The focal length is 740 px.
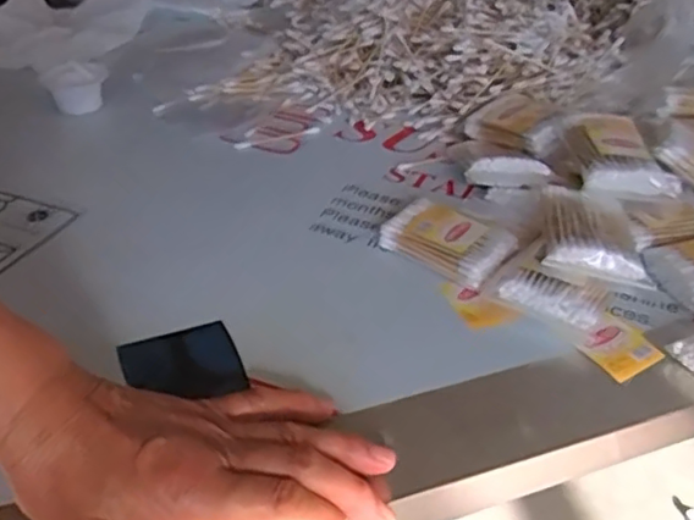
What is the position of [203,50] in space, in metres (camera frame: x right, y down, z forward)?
(-0.141, -0.205, 0.738)

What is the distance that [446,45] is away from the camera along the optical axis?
2.042 feet

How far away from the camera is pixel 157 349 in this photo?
40.2 cm

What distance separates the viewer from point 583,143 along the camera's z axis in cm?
50.3

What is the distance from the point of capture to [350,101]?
25.42 inches

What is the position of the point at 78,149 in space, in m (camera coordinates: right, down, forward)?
(-0.227, -0.093, 0.635)

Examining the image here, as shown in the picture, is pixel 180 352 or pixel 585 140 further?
pixel 585 140

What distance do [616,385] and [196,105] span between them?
42.7 centimetres

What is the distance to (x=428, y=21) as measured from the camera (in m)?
0.653

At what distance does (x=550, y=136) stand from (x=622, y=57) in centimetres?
15.5

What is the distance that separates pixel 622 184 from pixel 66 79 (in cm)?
44.3

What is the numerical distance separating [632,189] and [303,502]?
309 mm

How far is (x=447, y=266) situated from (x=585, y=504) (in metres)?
0.536

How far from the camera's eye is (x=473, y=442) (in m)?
0.359

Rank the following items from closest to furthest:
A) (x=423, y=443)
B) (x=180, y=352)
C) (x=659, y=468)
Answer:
(x=423, y=443) → (x=180, y=352) → (x=659, y=468)

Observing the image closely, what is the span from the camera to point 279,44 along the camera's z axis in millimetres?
736

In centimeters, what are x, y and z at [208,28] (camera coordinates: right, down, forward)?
(-14.9, -24.8, 81.0)

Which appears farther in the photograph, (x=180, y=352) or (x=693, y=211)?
(x=693, y=211)

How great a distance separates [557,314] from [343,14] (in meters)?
0.400

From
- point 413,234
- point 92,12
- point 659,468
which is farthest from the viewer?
point 659,468

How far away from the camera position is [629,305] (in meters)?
0.444

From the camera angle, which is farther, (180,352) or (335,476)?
(180,352)

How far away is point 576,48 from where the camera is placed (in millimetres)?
625
